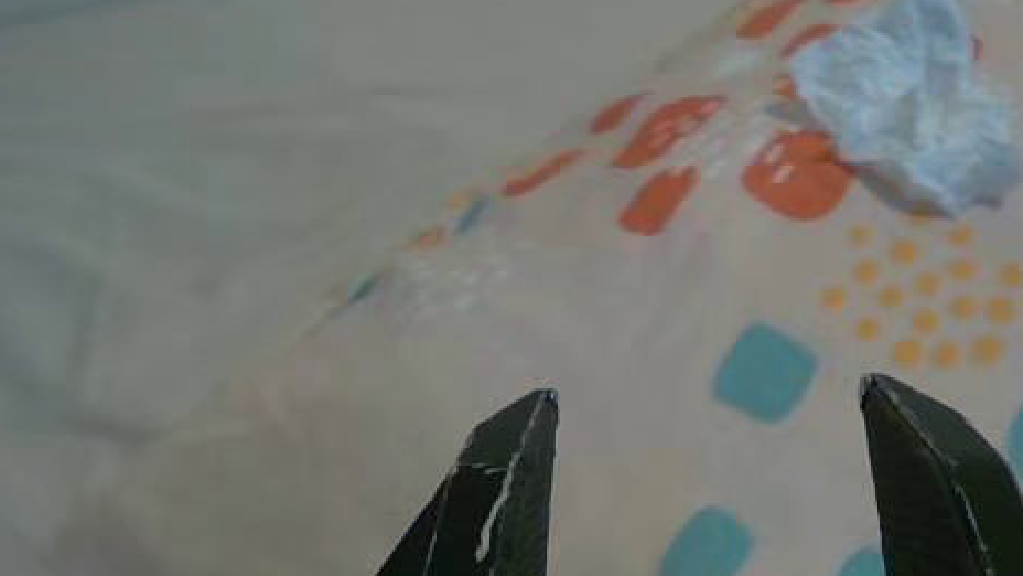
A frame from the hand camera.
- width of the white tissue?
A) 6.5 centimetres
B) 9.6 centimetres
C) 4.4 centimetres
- C
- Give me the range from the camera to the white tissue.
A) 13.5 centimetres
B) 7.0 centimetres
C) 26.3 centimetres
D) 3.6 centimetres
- C
